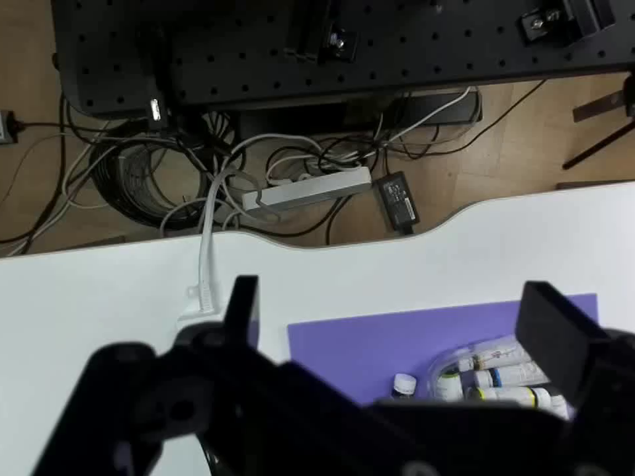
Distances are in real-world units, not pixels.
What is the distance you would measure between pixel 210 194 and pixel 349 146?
72.0cm

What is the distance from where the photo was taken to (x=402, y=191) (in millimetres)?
1203

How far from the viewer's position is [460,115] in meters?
1.20

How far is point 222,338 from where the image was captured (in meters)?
0.12

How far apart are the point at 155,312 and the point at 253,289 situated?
41.0cm

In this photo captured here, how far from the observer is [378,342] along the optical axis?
51.8 cm

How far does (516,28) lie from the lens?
1.481 feet

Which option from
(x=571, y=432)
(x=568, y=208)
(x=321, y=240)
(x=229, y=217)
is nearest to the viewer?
(x=571, y=432)

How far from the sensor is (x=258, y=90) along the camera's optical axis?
463mm

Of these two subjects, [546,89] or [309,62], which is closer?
[309,62]

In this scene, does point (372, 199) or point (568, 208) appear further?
point (372, 199)

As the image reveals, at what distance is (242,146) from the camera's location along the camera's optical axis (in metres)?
1.19

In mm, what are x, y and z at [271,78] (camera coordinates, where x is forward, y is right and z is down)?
(461, -44, -152)

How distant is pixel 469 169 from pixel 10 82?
118.2cm

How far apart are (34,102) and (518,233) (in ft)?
3.98

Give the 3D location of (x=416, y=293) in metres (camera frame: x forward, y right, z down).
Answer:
(0.515, 0.104, 0.058)

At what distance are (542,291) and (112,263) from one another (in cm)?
46.3

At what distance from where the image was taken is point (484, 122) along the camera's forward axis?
122.2 centimetres

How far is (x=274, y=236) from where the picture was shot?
1252mm

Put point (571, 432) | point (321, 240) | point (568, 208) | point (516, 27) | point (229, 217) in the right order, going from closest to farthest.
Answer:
point (571, 432), point (516, 27), point (568, 208), point (229, 217), point (321, 240)

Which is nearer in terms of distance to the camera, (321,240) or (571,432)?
(571,432)

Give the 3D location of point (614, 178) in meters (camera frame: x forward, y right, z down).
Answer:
(1.245, 0.744, -0.150)

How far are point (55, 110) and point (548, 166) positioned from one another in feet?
4.11
